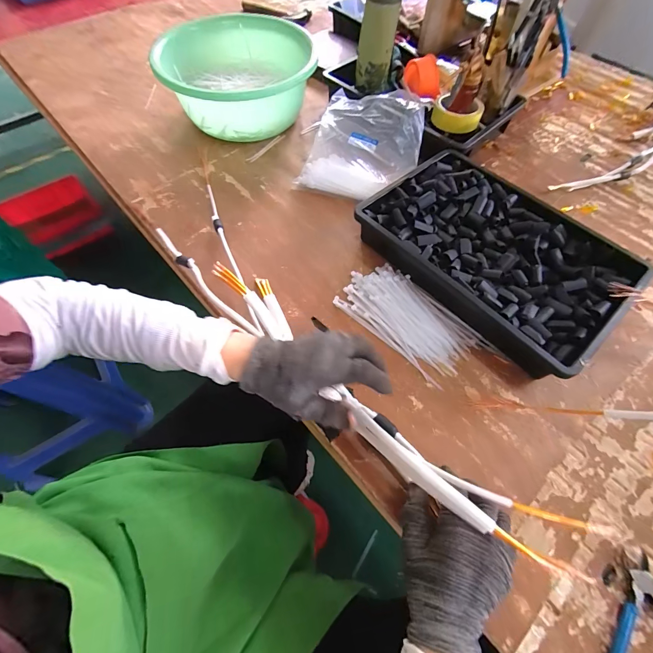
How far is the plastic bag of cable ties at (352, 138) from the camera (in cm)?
61.4
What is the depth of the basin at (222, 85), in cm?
66.7
